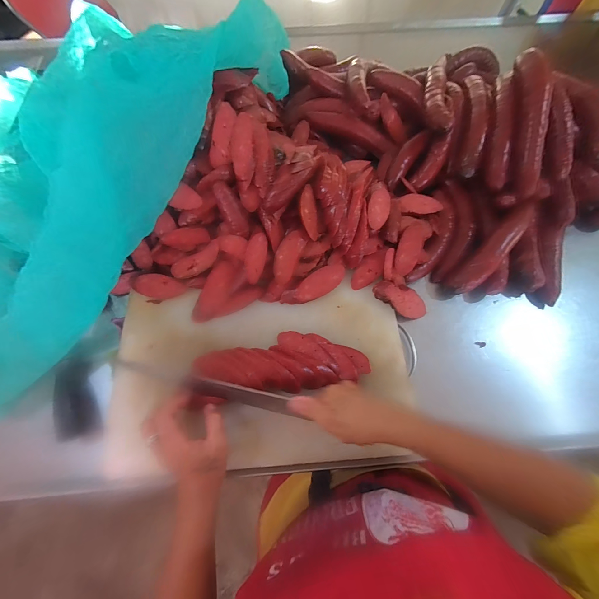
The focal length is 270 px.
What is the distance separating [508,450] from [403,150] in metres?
0.508

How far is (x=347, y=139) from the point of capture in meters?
0.598

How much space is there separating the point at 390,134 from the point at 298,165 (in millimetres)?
273

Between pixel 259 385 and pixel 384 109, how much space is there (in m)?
0.579

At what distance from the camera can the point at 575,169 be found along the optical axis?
1.653 feet

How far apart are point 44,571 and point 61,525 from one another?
0.145 meters

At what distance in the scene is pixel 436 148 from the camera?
20.23 inches

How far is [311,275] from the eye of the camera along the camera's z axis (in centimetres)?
45.1

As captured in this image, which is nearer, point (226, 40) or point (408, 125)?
point (226, 40)

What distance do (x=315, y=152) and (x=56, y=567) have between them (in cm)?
153.3

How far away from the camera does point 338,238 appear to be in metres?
0.436

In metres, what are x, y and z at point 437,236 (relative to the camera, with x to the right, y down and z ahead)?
(0.249, -0.114, 0.494)

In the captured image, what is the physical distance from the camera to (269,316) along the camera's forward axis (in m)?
0.447

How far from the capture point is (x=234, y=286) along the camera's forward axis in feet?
1.485

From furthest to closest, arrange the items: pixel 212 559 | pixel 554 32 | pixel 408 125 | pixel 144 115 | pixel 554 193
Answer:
pixel 554 32 > pixel 408 125 > pixel 554 193 > pixel 144 115 > pixel 212 559

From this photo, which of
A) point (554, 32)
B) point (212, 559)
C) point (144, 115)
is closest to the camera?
point (212, 559)

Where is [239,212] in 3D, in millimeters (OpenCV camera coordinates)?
(-93, -135, 423)

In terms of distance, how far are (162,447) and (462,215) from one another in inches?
23.88

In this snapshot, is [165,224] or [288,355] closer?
[288,355]

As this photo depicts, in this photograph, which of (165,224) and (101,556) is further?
(101,556)

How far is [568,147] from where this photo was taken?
453mm

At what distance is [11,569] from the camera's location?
95.6 centimetres

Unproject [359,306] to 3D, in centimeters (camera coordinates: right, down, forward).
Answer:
(10.0, 1.2, 45.2)
